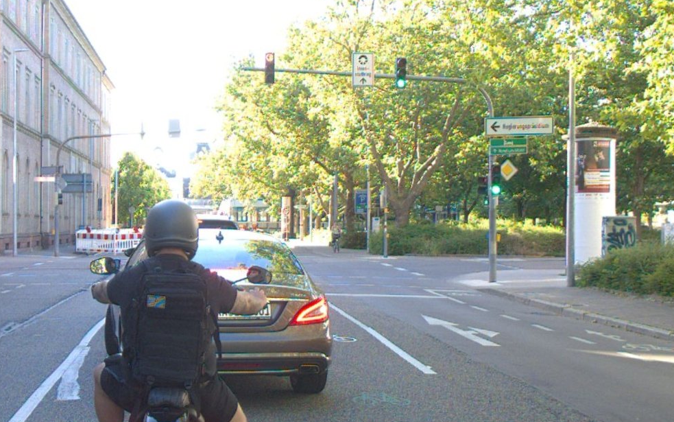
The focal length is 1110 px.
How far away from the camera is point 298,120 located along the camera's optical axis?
69.8 meters

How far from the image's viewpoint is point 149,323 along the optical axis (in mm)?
4874

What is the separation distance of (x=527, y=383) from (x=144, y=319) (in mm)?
6942

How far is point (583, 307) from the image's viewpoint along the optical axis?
21.3m

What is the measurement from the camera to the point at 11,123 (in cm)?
4965

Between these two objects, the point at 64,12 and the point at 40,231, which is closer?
the point at 40,231

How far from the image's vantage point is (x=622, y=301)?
2228 centimetres

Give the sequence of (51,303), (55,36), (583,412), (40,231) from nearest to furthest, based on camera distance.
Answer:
(583,412) → (51,303) → (40,231) → (55,36)

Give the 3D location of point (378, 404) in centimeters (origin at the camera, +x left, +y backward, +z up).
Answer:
(-35, -948, -156)

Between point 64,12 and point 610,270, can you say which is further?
point 64,12

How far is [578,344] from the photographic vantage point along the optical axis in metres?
15.2

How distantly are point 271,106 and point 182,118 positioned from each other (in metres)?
24.8

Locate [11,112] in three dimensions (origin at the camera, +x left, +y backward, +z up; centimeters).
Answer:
(1501, -5006, 433)

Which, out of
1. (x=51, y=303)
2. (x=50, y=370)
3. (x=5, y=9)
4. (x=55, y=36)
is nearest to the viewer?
(x=50, y=370)

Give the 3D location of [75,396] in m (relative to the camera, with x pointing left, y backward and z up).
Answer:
(2.31, -9.62, -1.56)

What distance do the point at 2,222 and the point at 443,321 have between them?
33264 millimetres

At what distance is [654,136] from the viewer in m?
22.6

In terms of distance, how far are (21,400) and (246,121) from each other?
67.6 meters

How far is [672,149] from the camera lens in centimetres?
2572

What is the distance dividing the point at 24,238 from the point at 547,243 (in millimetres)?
25113

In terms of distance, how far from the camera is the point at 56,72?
207 feet

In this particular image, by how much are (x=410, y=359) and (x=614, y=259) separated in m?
13.6

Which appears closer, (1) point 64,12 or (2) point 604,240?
(2) point 604,240
